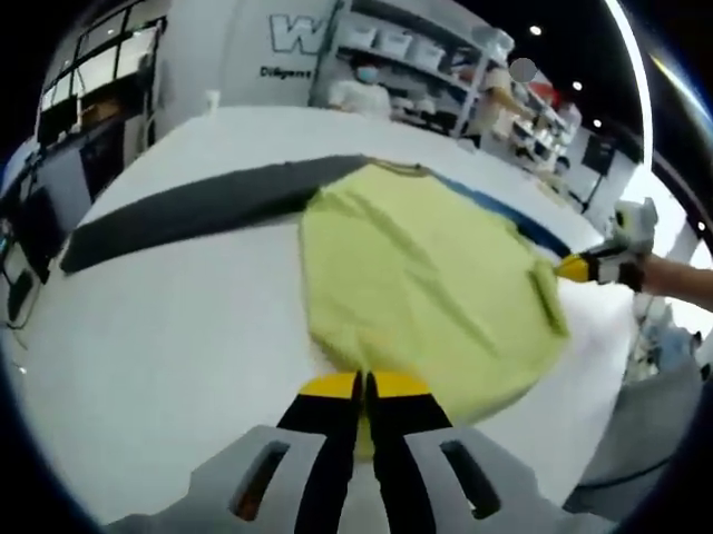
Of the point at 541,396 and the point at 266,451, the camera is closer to the point at 266,451.
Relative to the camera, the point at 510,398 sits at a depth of 14.8 cm.
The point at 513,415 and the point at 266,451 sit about 19.1 cm from each other.
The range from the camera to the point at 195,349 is 13.6 cm.
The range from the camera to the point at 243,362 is 14.1 cm.
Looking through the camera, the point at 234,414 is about 11.3 cm away.
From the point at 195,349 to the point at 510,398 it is 25.3 cm.
